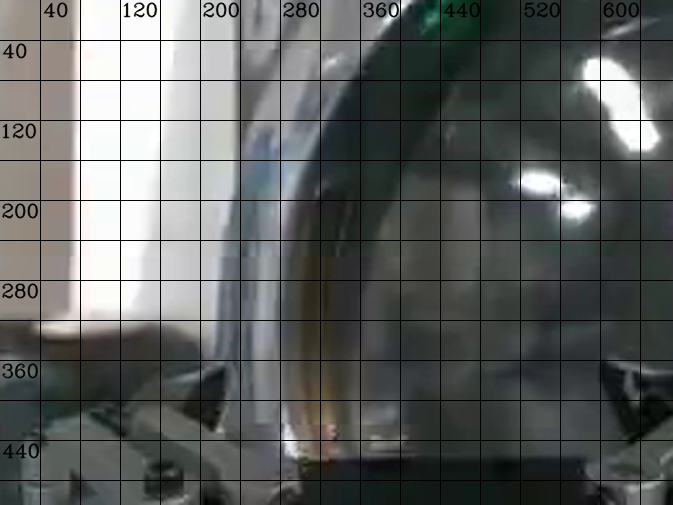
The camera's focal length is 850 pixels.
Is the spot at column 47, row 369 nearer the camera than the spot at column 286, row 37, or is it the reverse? The spot at column 286, row 37.
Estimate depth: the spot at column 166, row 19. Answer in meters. About 1.91 m.
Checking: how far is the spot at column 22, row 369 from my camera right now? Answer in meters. About 1.75 m.
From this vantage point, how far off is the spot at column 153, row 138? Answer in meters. About 1.97 m.
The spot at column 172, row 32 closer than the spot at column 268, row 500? Nope.
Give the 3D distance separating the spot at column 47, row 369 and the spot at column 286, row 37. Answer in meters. About 1.36 m.
